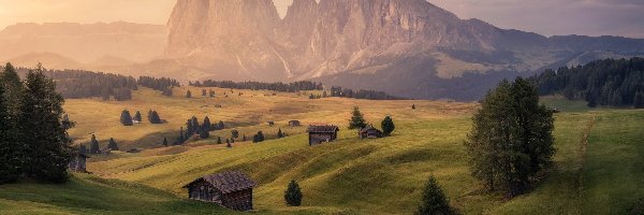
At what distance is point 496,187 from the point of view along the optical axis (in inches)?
3009

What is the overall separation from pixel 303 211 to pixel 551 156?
34.7 m

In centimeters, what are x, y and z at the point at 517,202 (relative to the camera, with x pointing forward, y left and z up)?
(6744, -2338, -1134)

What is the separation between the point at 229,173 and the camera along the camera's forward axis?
76188 millimetres

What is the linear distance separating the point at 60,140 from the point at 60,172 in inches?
150

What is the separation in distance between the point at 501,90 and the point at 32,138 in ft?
190

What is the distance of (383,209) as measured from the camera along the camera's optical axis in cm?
7594

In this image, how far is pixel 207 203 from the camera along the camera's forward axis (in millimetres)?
71125

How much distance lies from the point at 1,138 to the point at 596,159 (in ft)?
240

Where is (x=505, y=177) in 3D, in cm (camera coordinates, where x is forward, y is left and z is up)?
(7212, -2336, -897)

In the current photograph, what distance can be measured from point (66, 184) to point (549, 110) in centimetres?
6134

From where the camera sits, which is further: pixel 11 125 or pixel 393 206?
pixel 393 206

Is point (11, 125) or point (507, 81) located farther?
point (507, 81)

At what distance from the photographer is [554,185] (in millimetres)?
69750

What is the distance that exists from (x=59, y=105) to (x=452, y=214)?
4735 cm

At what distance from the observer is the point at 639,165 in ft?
237

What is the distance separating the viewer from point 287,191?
254 ft

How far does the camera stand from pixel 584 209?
61.8m

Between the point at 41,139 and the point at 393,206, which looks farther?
the point at 393,206

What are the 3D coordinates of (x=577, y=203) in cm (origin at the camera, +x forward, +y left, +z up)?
(6334, -2870, -1077)

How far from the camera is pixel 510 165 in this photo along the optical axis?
7294 cm
